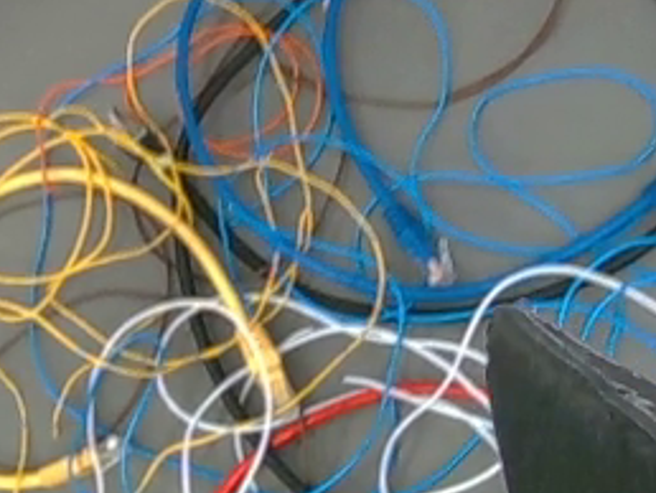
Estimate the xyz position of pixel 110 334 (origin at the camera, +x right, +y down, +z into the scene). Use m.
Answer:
(-0.104, 0.042, 0.471)

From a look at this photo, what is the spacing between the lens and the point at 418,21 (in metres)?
0.494

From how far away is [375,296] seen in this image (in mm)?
451

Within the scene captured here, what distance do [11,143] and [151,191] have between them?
0.088 meters

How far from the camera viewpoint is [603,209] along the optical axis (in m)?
0.448

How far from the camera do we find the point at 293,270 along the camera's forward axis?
46.0cm

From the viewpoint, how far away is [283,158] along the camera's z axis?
1.576 feet

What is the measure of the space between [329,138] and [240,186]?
49mm

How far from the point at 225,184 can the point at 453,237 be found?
10.8 cm

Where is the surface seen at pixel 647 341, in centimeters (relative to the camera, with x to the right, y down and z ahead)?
(13.0, 3.9, 42.6)

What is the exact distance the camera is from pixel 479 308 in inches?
16.96

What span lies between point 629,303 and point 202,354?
183 millimetres

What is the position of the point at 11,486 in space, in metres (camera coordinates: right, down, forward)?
(-0.145, 0.110, 0.451)

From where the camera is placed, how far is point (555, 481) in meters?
0.125

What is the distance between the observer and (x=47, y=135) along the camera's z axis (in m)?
0.511

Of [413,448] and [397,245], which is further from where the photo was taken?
[397,245]

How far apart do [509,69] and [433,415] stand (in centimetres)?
16.7

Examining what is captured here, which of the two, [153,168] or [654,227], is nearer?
[654,227]

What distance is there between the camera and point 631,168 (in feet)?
1.481

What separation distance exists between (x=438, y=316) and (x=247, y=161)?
0.121 metres
